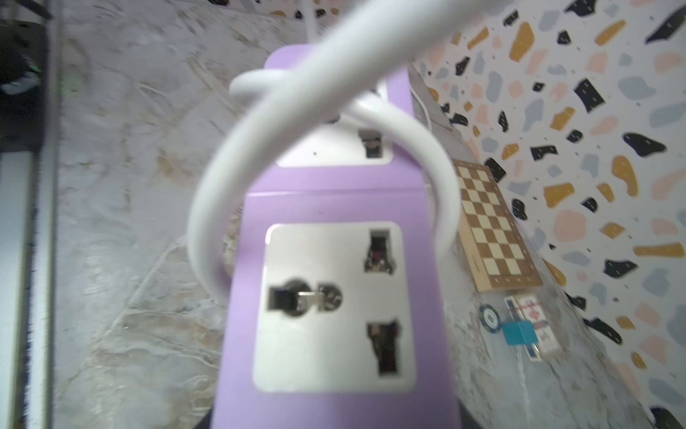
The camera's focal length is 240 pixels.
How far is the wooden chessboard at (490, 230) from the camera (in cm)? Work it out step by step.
Physical span ≈ 23.8 cm
Edges: (468, 162), (510, 288)
Span in the image = sqrt((510 - 468)^2 + (288 - 162)^2) = 133 px
Distance = focal length * physical span / span in the image = 240 * 23.8 / 133 = 42.9 cm
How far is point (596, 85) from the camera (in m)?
0.41
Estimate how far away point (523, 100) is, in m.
0.50
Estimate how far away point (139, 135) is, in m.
0.32
